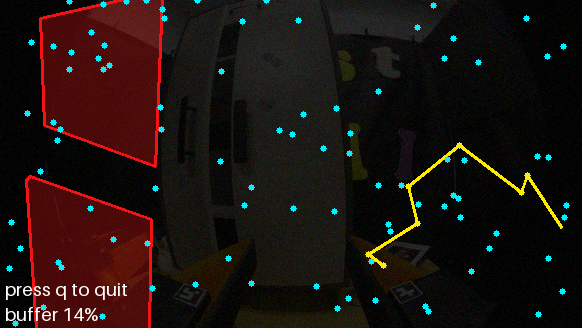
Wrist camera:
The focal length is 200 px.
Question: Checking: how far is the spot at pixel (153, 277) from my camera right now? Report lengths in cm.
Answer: 6.5 cm.

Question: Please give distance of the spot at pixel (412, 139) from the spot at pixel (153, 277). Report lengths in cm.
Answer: 104.6 cm.

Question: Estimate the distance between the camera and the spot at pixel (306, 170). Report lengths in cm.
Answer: 36.6 cm.

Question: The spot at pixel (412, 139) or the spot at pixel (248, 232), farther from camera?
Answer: The spot at pixel (412, 139).

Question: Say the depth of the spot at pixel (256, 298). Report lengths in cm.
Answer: 46.1 cm.

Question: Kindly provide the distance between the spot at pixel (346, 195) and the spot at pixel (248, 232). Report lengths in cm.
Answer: 21.0 cm.

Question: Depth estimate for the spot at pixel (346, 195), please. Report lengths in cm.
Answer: 36.1 cm.

